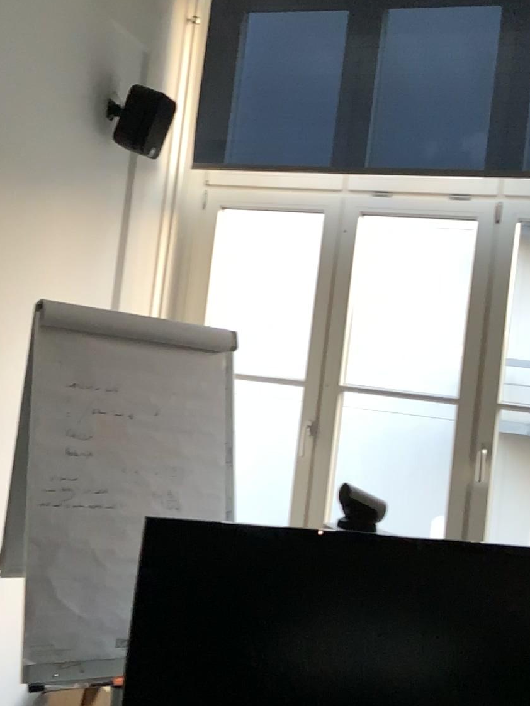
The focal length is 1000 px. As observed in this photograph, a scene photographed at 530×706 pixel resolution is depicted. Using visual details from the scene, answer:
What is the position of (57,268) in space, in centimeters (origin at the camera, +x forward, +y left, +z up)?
(338, 71, 29)

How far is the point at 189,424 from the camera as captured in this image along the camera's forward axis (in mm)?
3172

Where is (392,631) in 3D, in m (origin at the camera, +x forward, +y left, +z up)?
(2.80, -0.35, -0.77)

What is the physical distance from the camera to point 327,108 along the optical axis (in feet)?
13.8

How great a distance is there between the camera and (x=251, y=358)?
4399 millimetres

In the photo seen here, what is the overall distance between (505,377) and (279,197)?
1187mm

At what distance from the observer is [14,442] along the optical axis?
3008 millimetres

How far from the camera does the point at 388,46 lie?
4.14 meters

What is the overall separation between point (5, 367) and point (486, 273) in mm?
1879

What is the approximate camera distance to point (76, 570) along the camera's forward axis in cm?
289

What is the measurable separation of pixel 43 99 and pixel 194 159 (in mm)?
1129

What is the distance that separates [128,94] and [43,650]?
1961 millimetres

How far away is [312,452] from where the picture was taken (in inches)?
166

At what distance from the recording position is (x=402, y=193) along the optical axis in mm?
4045

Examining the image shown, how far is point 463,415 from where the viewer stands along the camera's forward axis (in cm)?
394

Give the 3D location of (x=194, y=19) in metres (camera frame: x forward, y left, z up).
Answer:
(4.10, 0.29, 1.38)
